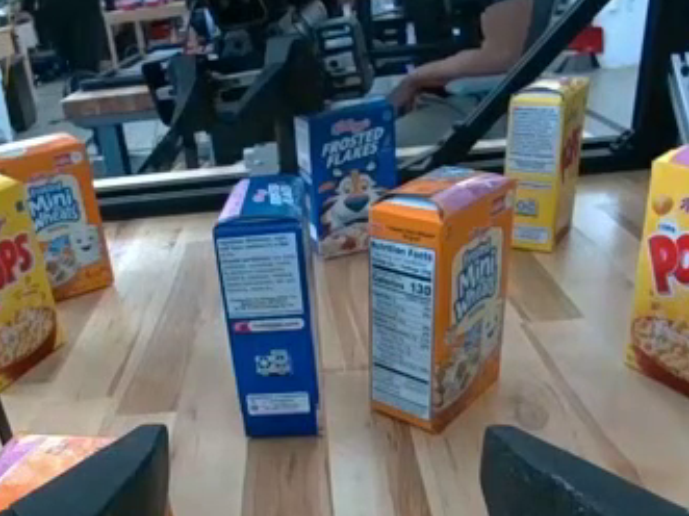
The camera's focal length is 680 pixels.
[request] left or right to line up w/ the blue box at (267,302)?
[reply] Left.
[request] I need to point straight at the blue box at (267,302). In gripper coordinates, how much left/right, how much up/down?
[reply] 1.4 centimetres to the left; 3.9 centimetres down.
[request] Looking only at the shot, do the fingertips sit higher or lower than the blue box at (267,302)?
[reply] Lower.
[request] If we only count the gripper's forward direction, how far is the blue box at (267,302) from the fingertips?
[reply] 21.9 centimetres.
